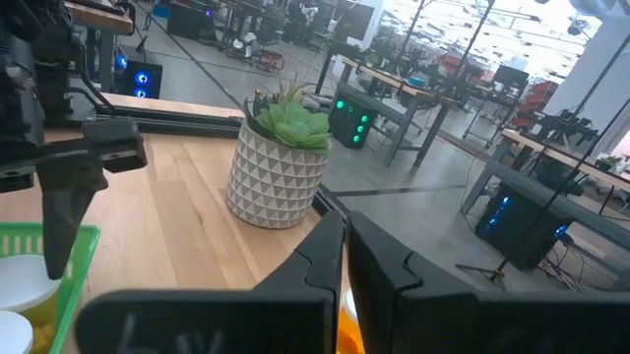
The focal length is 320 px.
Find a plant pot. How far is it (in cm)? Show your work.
Pixel: (277, 172)
Edges: (232, 166), (313, 198)
Apparent span = sqrt((313 - 232)**2 + (198 - 166)**2) = 87 px
Real span ~ 12.2 cm
Distance from the camera = focal length * real span / apparent span = 320 * 12.2 / 87 = 44.9 cm
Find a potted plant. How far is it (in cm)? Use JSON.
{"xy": [283, 146], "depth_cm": 39.9}
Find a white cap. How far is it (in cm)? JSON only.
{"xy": [27, 286], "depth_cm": 20.6}
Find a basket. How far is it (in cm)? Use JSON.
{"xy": [21, 235], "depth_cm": 25.3}
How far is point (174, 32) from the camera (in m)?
4.45
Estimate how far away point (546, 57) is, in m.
3.89
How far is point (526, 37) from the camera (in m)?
3.94
